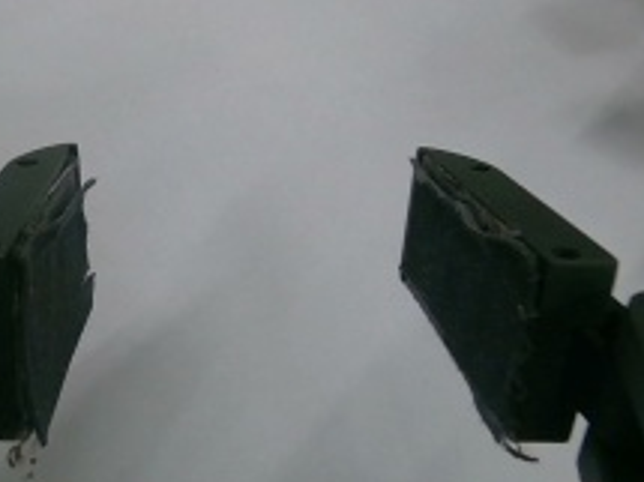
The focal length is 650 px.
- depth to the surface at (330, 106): 191 mm
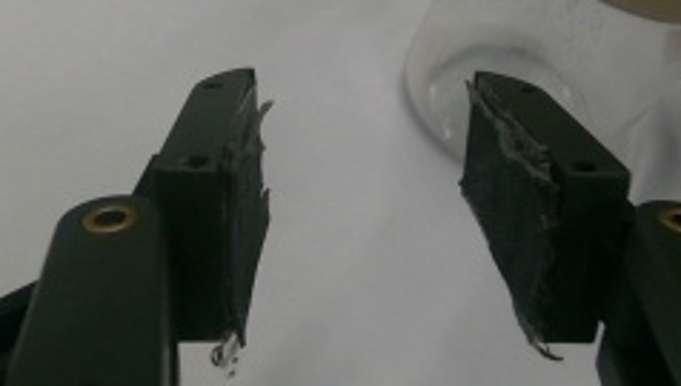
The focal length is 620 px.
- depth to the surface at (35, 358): 56 mm
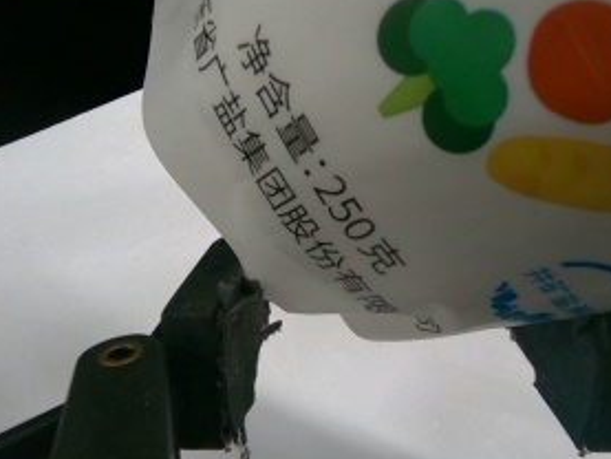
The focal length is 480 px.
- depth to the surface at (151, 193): 295 mm
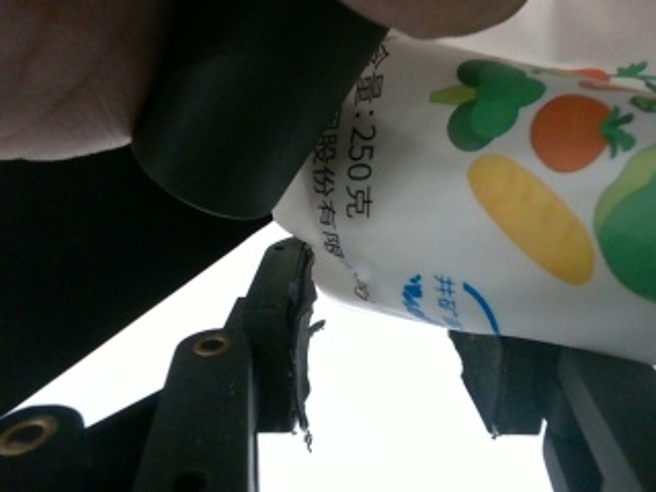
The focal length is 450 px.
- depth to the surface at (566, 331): 67 mm
